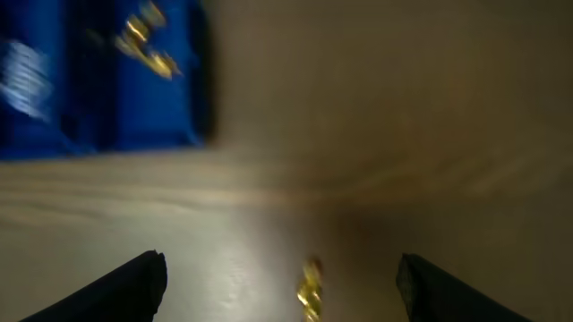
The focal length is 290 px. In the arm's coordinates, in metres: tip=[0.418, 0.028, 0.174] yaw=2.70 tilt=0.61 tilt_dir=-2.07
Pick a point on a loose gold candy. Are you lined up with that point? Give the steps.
Loose gold candy: pixel (311, 292)
Where the gripper would land if lowered vertically: (279, 217)
Gap right in the picture ≈ 0.033 m
Gap up in the picture ≈ -0.070 m
Picture right, in the arm's axes = (cos(yaw), sin(yaw)) = (cos(2.70), sin(2.70)) = (-0.904, 0.427)
Picture up, in the arm's axes = (-sin(yaw), cos(yaw)) = (-0.427, -0.904)
Move = gap right × picture right + gap up × picture up = 0.033 × (-0.904, 0.427) + (-0.070) × (-0.427, -0.904) = (0.000, 0.077) m
Target = tip + move = (0.418, 0.028) + (0.000, 0.077) = (0.418, 0.105) m
Length of the move = √(0.000² + 0.077²) = 0.077 m
Lined up (within 0.02 m)? 0.077 ≥ 0.02, so no
